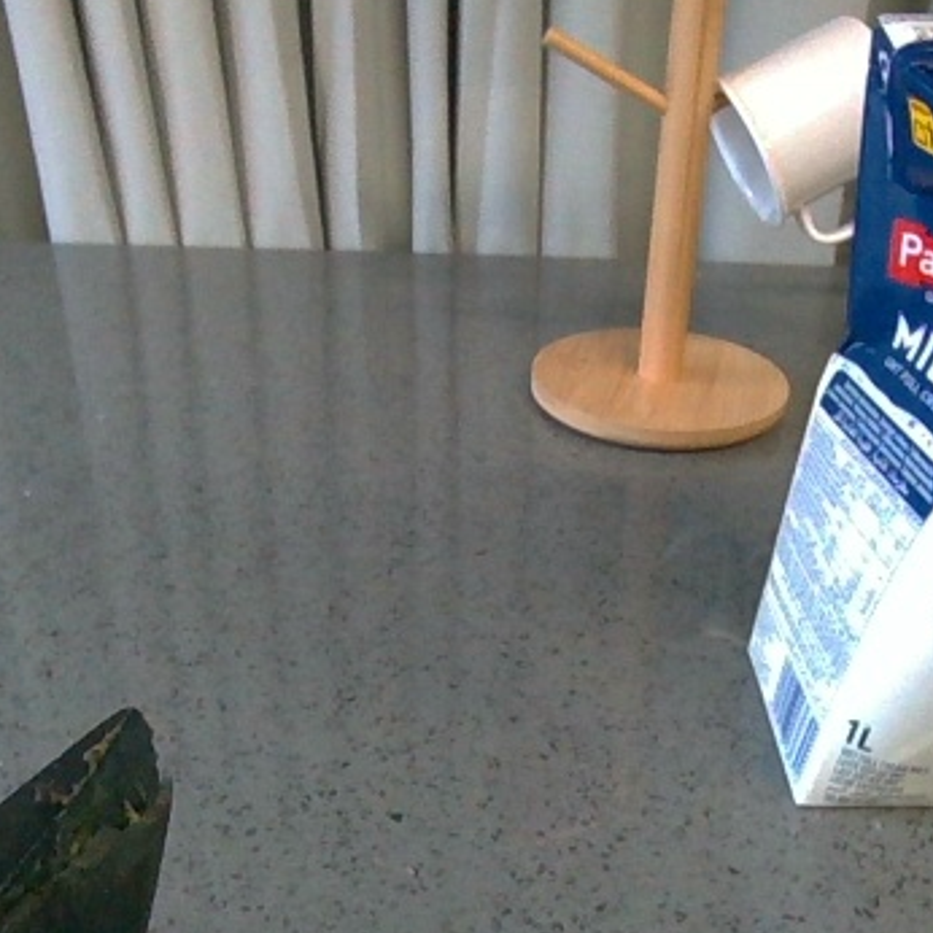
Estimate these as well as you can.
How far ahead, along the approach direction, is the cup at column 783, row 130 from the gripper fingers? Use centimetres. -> approximately 39.0 centimetres
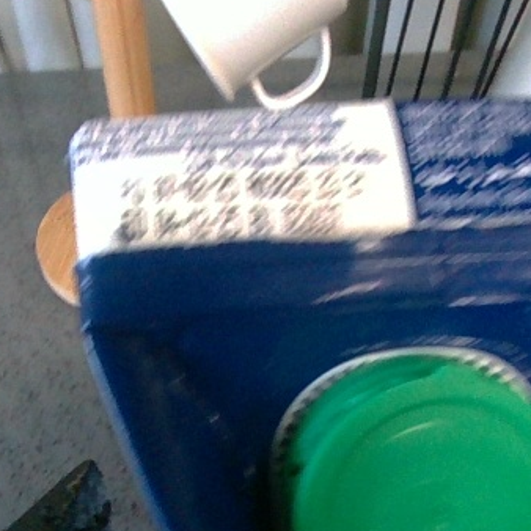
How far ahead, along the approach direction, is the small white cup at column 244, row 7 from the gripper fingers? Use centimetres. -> approximately 20.2 centimetres
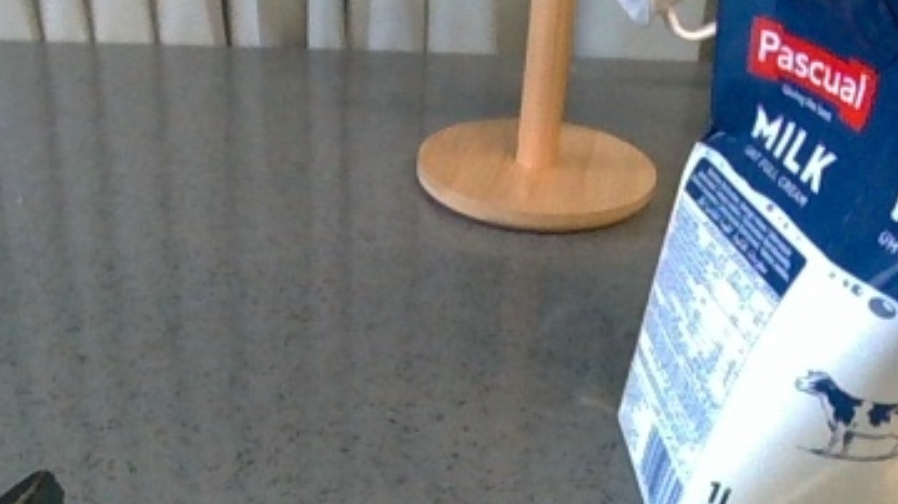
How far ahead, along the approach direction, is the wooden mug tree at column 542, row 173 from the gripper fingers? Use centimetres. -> approximately 40.6 centimetres
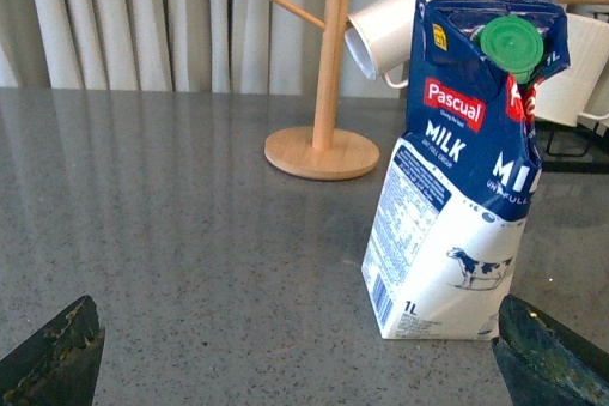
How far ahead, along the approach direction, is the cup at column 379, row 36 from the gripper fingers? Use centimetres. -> approximately 38.8 centimetres
